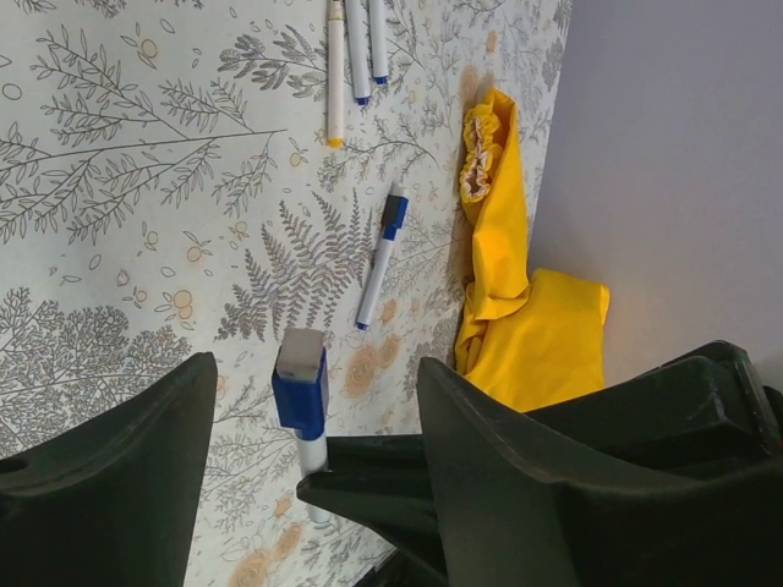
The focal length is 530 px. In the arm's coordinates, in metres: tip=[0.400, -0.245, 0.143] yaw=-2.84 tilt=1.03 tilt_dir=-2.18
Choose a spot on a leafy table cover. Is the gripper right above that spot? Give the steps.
Leafy table cover: pixel (92, 213)
Spot straight below the gripper: (76, 282)
Gap right in the picture: about 0.011 m
Gap up in the picture: about 0.029 m
Picture right, in the arm's axes = (cos(yaw), sin(yaw)) = (cos(-2.84), sin(-2.84)) = (-0.955, -0.297)
Picture up, in the arm's axes = (-sin(yaw), cos(yaw)) = (0.297, -0.955)
Move = gap right * picture right + gap up * picture up = 0.011 * (-0.955, -0.297) + 0.029 * (0.297, -0.955) = (-0.002, -0.031) m
Target = tip + move = (0.400, -0.245) + (-0.002, -0.031) = (0.398, -0.276) m
Distance to move = sqrt((-0.002)^2 + (-0.031)^2) = 0.031 m
Lined up (within 0.02 m)? 0.031 >= 0.02, so no
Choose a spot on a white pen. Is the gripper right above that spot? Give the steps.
White pen: pixel (394, 213)
Spot straight below the gripper: (76, 282)
Gap right in the picture: about 0.237 m
Gap up in the picture: about 0.002 m
Picture right, in the arm's axes = (cos(yaw), sin(yaw)) = (cos(-2.84), sin(-2.84)) = (-0.955, -0.297)
Picture up, in the arm's axes = (-sin(yaw), cos(yaw)) = (0.297, -0.955)
Move = gap right * picture right + gap up * picture up = 0.237 * (-0.955, -0.297) + 0.002 * (0.297, -0.955) = (-0.226, -0.072) m
Target = tip + move = (0.400, -0.245) + (-0.226, -0.072) = (0.174, -0.317) m
Distance to move = sqrt((-0.226)^2 + (-0.072)^2) = 0.237 m
Lined up (within 0.02 m)? 0.237 >= 0.02, so no
